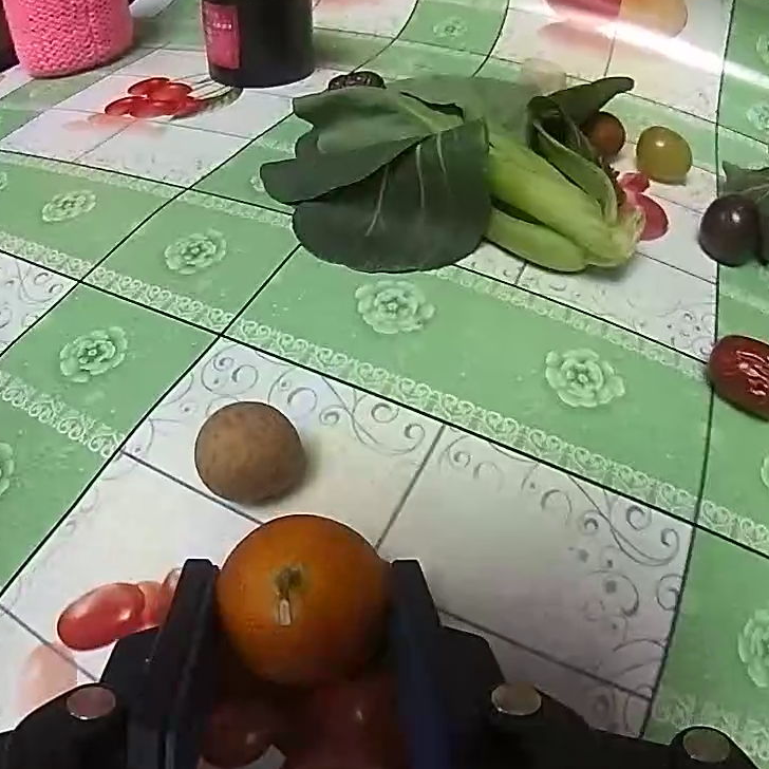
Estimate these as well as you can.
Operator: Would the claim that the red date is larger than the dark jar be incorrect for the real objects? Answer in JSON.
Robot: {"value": "yes"}
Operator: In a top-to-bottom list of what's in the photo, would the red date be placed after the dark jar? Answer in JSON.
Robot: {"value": "yes"}
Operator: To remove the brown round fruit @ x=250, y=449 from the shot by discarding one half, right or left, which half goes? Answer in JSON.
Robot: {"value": "left"}
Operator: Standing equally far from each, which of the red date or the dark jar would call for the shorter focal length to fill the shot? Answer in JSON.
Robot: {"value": "the dark jar"}
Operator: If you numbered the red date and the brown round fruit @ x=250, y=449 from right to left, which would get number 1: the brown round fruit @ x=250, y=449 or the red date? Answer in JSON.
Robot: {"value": "the red date"}
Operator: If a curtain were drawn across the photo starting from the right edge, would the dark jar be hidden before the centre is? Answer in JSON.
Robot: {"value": "no"}
